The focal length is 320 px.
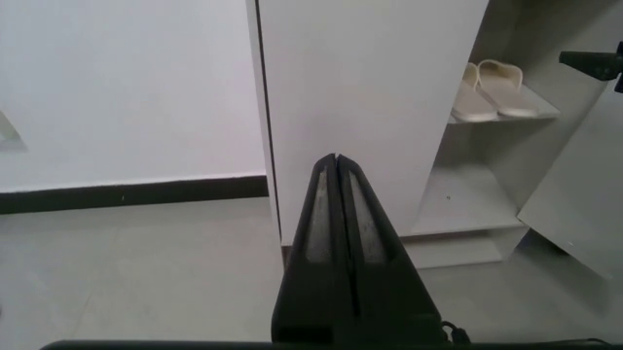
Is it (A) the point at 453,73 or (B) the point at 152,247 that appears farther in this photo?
(B) the point at 152,247

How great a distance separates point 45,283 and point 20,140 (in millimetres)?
323

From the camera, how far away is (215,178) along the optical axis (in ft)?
2.662

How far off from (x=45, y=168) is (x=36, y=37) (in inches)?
12.55

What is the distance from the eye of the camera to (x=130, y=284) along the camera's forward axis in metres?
0.692

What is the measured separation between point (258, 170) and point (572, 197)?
65.3 centimetres

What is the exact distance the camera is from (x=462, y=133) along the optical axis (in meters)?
0.816

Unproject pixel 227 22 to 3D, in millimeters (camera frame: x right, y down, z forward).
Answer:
(-153, -293, 590)

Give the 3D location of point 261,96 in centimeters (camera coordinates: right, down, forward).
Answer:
(-5.8, -10.0, 38.5)

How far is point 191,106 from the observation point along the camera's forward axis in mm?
687

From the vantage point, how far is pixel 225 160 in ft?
2.583

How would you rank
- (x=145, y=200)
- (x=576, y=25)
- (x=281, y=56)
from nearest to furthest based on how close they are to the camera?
(x=281, y=56), (x=576, y=25), (x=145, y=200)

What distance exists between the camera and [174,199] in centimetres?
82.8

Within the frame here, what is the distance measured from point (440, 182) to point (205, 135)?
0.554 metres

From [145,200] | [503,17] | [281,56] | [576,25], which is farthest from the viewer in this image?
[145,200]

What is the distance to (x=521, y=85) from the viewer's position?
0.585 m

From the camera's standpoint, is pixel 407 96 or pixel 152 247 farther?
pixel 152 247

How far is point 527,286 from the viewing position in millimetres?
714

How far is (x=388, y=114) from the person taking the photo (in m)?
0.432

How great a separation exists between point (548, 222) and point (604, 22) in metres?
0.344

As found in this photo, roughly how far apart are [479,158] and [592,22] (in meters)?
0.348

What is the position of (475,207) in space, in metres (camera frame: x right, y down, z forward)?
(0.358, 0.062, 0.675)
